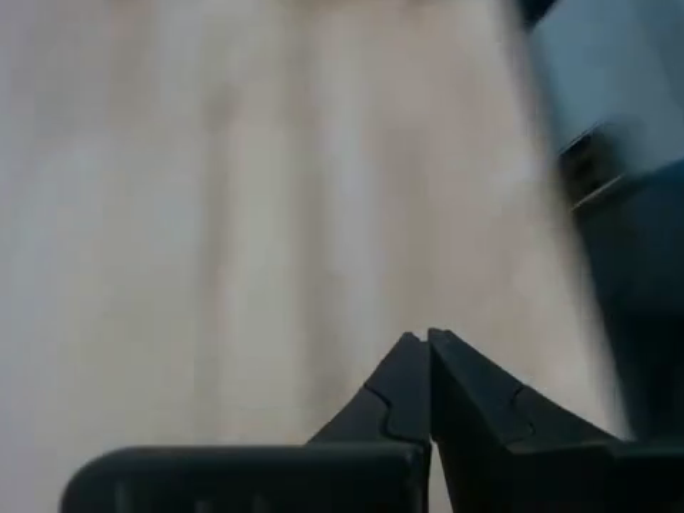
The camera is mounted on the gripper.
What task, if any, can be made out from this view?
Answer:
No clear task is visible
the spot at (x=298, y=423) further from lens than the table at (x=348, y=271)
(yes/no)
Answer:
No.
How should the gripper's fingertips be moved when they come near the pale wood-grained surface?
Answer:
Slowly and gently, without scraping it
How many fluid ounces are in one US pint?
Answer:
There are 16 US fluid ounces in one US pint.
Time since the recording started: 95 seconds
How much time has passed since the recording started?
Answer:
95 seconds
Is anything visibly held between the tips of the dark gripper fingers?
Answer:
No, nothing can be seen held between the fingertips.
